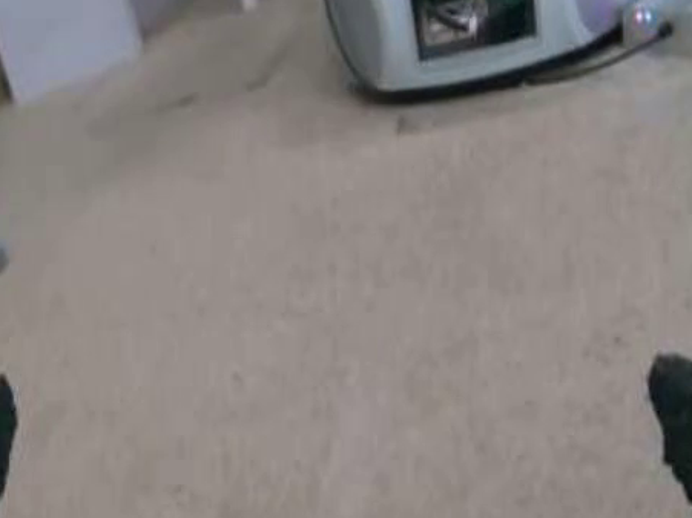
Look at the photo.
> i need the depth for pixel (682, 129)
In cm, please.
91.5 cm
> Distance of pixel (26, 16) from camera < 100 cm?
no
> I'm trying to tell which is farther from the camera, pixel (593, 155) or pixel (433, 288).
pixel (593, 155)
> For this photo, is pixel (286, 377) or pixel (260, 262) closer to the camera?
pixel (286, 377)
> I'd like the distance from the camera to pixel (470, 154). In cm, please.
100.2 cm
